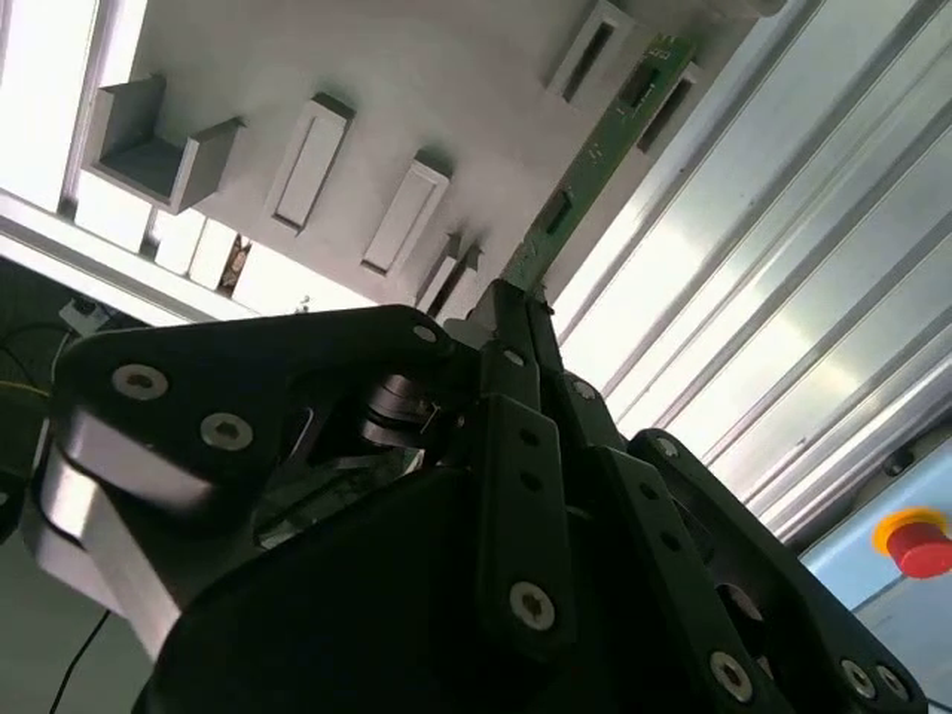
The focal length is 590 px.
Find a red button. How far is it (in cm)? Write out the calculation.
Location: (920, 549)
Edge pixels: (919, 522), (919, 577)
Apparent size = 577 − 522 = 55 px
Physical size ≈ 2.9 cm
Depth = focal length × physical size ÷ apparent size = 590 × 2.9 ÷ 55 = 31.1 cm
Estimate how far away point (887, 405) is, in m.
0.319
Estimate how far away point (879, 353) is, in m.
0.302
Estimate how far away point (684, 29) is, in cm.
22.5
